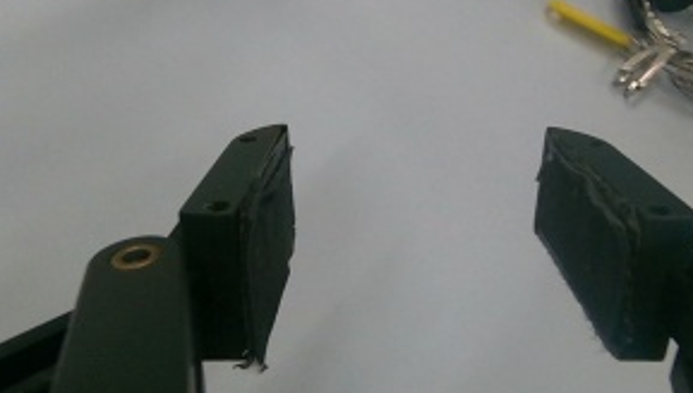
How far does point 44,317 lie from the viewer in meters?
0.16

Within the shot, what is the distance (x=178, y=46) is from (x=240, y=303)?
160 millimetres

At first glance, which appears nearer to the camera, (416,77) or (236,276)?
(236,276)

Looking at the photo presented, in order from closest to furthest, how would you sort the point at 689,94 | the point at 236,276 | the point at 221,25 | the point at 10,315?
the point at 236,276
the point at 10,315
the point at 221,25
the point at 689,94

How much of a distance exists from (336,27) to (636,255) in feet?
0.61

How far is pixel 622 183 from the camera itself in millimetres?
84

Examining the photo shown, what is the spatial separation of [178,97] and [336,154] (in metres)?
0.06

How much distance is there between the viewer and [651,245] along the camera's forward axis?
7.5cm

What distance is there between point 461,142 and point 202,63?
110mm

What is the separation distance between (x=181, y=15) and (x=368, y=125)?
0.09 meters

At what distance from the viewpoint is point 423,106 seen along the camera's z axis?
220 millimetres

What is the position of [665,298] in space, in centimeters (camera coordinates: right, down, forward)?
(4.9, 1.6, 7.7)

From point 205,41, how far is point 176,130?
0.04 meters

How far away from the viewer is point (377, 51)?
23.0cm

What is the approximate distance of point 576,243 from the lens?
93mm

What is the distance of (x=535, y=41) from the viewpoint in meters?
0.26

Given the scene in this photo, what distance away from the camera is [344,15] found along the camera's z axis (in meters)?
0.24

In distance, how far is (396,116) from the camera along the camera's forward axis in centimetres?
21.5

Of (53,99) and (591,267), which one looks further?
(53,99)

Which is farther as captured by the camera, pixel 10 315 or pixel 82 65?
pixel 82 65

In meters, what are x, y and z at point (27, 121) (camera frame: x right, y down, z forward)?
(-0.109, -0.026, 0.185)

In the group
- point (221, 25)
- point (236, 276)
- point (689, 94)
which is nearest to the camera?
point (236, 276)

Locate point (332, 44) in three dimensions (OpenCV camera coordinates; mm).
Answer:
(-6, -67, 227)
